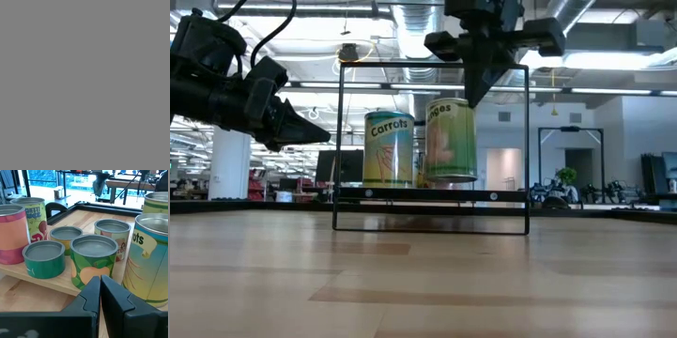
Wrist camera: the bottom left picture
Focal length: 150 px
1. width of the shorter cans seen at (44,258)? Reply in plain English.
It's about 59 mm across.
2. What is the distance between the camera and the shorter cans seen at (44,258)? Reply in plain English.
That's 230 mm.
